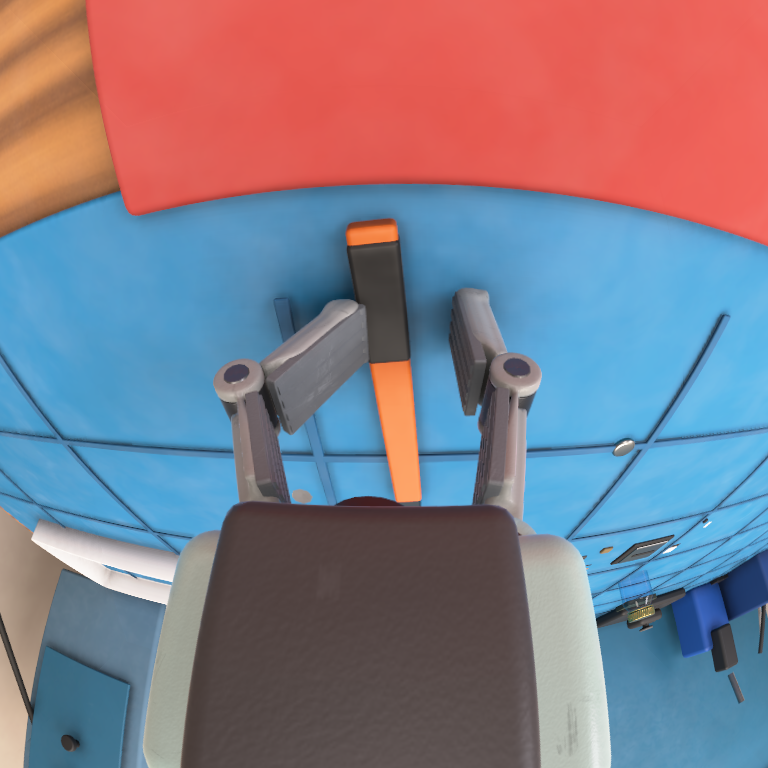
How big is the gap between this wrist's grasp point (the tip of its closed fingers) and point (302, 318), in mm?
33

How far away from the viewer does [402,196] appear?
10.7 cm

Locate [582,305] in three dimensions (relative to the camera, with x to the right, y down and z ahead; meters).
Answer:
(0.077, -0.031, 0.133)

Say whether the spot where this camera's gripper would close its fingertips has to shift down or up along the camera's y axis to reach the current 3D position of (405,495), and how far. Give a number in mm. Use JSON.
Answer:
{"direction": "down", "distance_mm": 85}

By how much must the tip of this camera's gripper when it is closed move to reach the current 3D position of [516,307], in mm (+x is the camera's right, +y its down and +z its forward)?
(48, -10, 0)

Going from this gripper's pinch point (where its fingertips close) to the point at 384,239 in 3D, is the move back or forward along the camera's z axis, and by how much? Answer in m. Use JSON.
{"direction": "back", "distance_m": 0.024}

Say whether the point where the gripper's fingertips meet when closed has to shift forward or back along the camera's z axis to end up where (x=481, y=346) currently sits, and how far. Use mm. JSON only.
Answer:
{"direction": "back", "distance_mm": 26}

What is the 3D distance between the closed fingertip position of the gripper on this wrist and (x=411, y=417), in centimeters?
4.9

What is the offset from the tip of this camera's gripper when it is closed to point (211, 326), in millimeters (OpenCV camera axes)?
(-71, -4, 7)

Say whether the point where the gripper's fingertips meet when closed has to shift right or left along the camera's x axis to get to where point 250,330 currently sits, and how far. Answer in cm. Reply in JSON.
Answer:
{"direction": "left", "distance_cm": 5.5}

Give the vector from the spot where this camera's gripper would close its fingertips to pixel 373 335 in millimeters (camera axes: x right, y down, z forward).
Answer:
(-5, 2, 1)

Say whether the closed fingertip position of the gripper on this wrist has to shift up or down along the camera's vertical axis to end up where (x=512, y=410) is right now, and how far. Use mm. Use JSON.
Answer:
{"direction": "down", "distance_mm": 26}

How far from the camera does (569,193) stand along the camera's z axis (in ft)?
0.32

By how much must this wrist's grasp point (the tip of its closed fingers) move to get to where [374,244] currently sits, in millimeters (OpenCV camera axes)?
(-4, -24, -24)

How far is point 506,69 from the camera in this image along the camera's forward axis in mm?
72

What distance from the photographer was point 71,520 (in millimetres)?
337

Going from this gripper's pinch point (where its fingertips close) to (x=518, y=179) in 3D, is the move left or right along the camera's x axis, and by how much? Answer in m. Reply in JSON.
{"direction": "right", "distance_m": 0.037}

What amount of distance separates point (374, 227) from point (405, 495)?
0.16 metres
